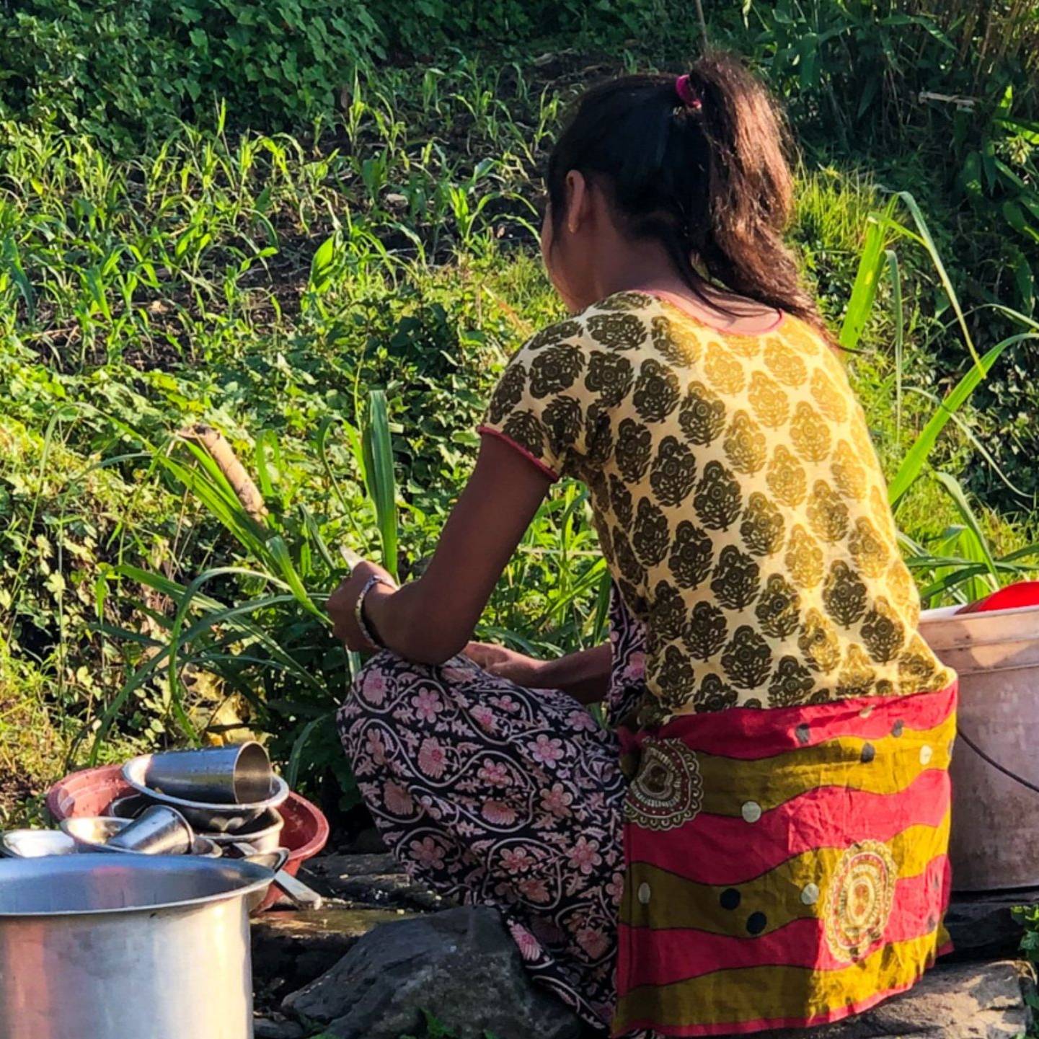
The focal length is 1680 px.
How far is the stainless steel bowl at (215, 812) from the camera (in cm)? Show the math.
Edges: (123, 778), (288, 787)
Real span ≈ 27.1 cm
Span in pixels = sqrt((288 - 123)^2 + (787 - 778)^2) = 165 px
Depth = focal length * real span / span in pixels = 1680 * 27.1 / 165 = 275.9 cm
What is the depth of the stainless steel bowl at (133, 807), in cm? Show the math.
Edges: (106, 814), (152, 799)
Real span ≈ 8.3 cm
Span in pixels = sqrt((152 - 106)^2 + (814 - 799)^2) = 48 px
Depth = focal length * real span / span in pixels = 1680 * 8.3 / 48 = 290.5 cm
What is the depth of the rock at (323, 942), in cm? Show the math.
Edges: (257, 1010), (395, 910)
Real span ≈ 28.8 cm
Span in pixels = sqrt((395 - 257)^2 + (1010 - 910)^2) = 170 px
Depth = focal length * real span / span in pixels = 1680 * 28.8 / 170 = 284.6 cm
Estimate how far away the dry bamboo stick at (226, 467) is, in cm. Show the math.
Edges: (184, 428), (266, 523)
Real span ≈ 26.5 cm
Span in pixels = sqrt((266 - 184)^2 + (523 - 428)^2) = 125 px
Depth = focal length * real span / span in pixels = 1680 * 26.5 / 125 = 356.2 cm
